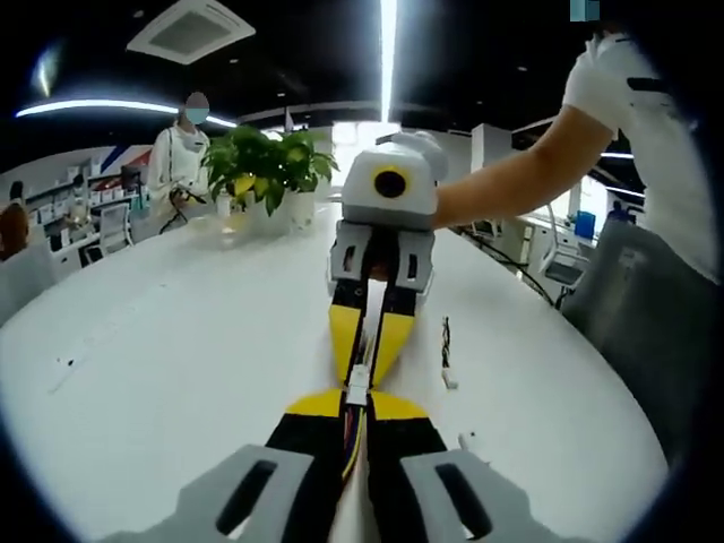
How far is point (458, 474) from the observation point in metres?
0.045

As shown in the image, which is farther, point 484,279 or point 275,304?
point 484,279

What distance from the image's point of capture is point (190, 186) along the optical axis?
932mm

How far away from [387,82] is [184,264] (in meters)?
3.786

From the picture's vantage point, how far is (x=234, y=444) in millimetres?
102

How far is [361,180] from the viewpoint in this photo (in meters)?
0.171

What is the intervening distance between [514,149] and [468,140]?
1182 millimetres

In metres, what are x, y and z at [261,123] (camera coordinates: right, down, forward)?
(-2.356, -3.872, 4.539)

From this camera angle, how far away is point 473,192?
270 millimetres

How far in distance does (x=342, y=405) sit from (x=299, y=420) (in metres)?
0.024

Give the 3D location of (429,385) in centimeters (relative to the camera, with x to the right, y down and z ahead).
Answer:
(5.2, 7.5, 15.8)

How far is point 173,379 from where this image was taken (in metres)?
0.136

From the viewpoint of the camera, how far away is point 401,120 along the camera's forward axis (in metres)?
4.586

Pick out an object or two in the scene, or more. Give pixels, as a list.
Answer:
- white table (147, 339)

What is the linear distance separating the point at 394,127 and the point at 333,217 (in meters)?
5.103

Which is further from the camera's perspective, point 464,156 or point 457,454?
point 464,156

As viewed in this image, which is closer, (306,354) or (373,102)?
(306,354)

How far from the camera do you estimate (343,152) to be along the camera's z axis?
4.955 m
